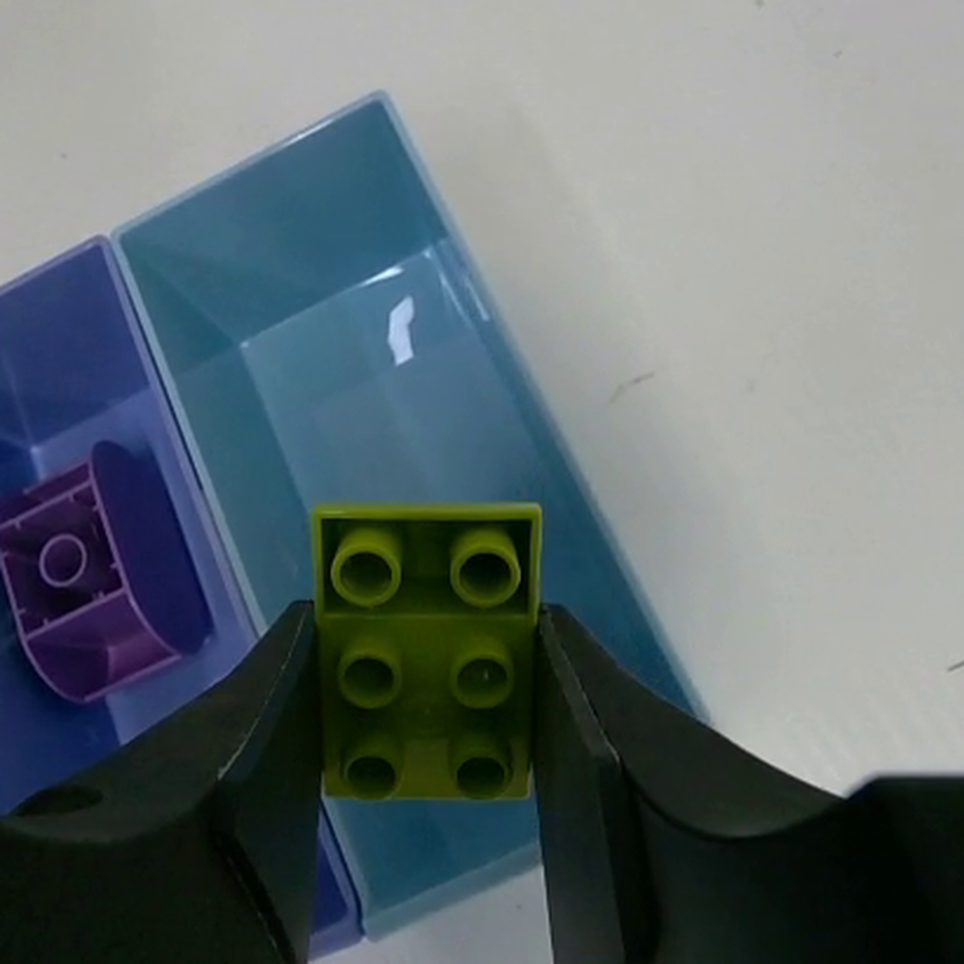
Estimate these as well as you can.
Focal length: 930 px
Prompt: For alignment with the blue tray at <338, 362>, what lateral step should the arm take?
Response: 0.028 m to the left.

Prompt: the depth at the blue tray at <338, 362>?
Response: 0.276 m.

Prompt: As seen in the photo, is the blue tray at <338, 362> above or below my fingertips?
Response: Above.

